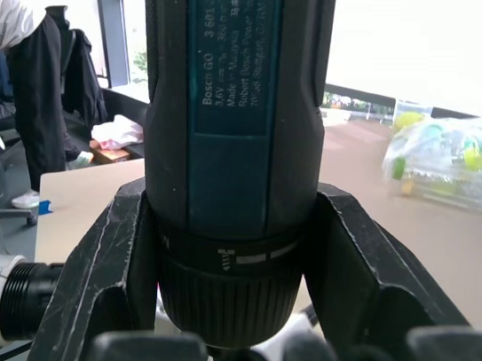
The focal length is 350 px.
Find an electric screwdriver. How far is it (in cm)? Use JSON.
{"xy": [240, 7], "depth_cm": 5.7}
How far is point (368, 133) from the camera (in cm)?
87.5
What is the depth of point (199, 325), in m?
0.08
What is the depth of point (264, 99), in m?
0.06
